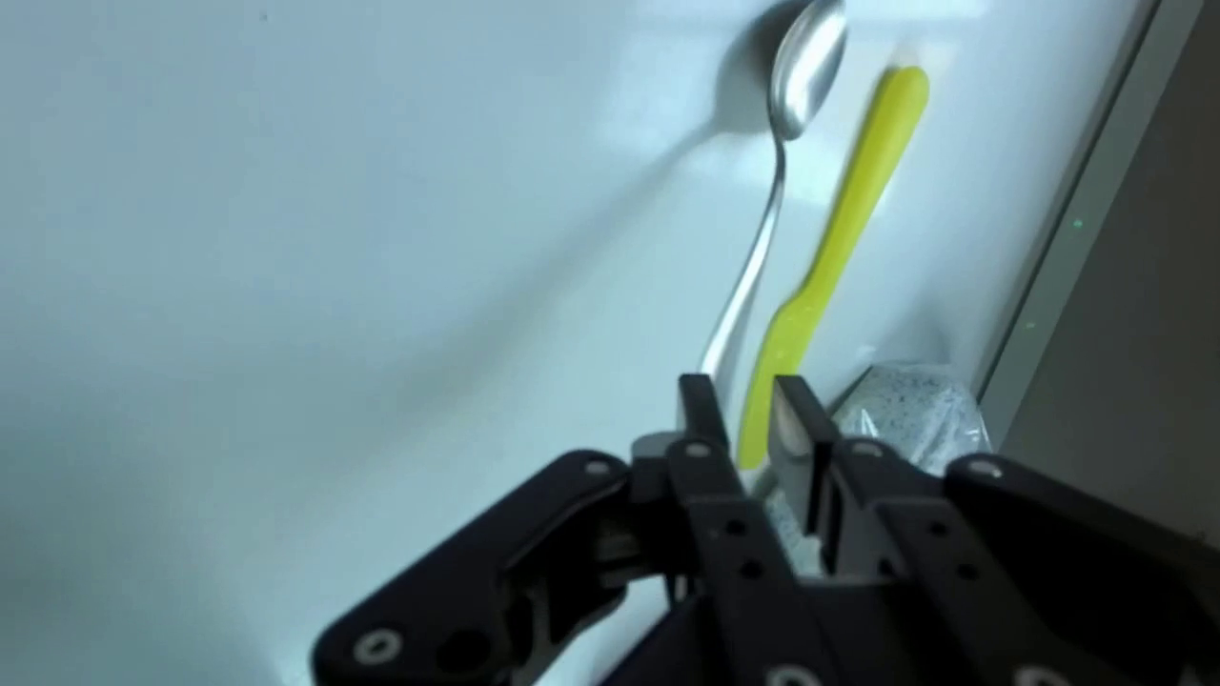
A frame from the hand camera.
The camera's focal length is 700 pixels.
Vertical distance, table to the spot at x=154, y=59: 0.0 in.
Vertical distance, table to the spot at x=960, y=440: 1.3 in.
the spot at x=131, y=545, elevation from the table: 0.0 in.
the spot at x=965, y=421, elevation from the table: 1.2 in.
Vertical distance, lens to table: 6.9 in.
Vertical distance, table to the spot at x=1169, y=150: 1.5 in.
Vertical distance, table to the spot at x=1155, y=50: 0.6 in.
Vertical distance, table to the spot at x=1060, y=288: 0.7 in.
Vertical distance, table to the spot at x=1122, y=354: 2.1 in.
